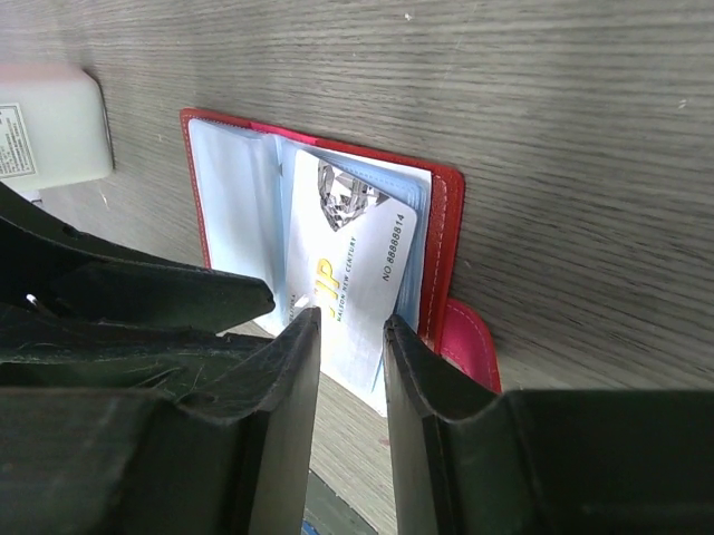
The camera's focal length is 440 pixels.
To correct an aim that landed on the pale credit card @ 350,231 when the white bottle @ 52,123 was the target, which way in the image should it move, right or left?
Left
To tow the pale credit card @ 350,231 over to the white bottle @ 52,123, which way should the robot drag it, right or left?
Left
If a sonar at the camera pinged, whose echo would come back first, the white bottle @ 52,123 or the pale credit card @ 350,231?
The pale credit card
